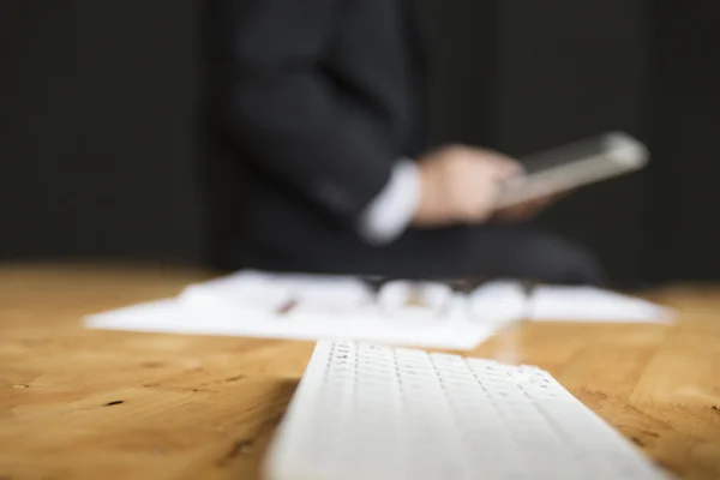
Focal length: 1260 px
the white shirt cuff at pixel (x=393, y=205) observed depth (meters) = 1.52
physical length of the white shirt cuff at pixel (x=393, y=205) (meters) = 0.11
